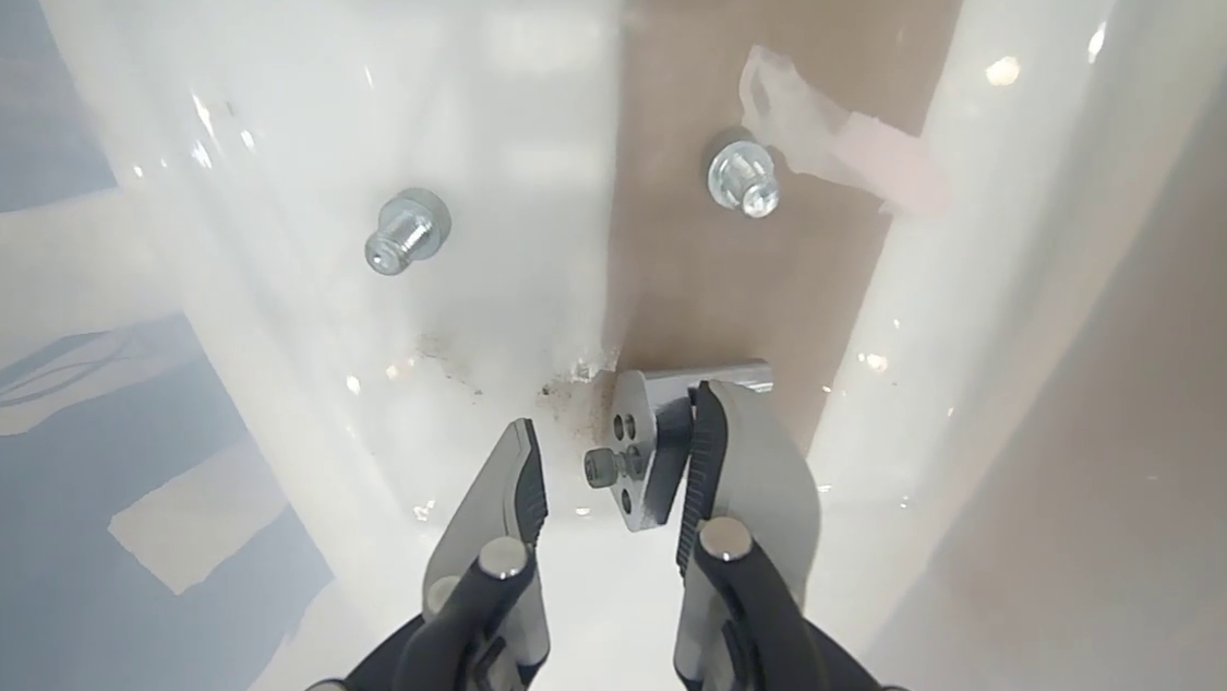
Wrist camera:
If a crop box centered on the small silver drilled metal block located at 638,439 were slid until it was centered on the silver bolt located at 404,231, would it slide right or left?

Left.

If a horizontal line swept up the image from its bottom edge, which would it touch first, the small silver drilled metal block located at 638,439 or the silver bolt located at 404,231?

The small silver drilled metal block.

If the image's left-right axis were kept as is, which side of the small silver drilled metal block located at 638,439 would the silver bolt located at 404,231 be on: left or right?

Left.

